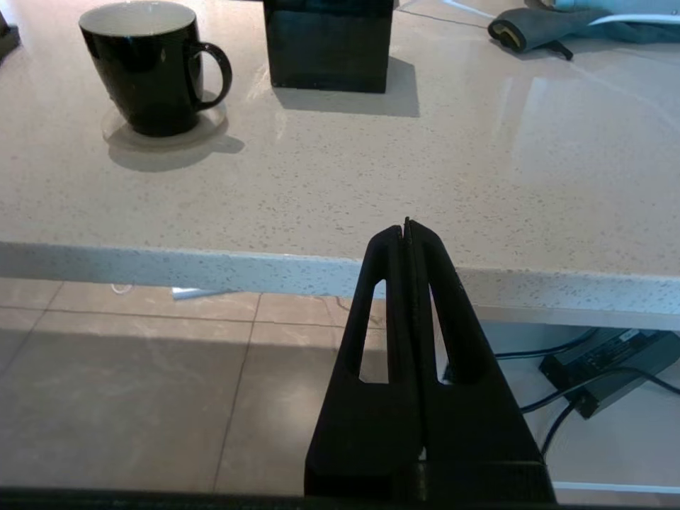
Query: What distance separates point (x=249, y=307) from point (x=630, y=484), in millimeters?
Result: About 1076 millimeters
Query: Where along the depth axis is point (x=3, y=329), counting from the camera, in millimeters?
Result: About 1362 millimeters
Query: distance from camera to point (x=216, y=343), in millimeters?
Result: About 1328 millimeters
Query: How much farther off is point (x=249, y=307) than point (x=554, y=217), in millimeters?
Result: About 1066 millimeters
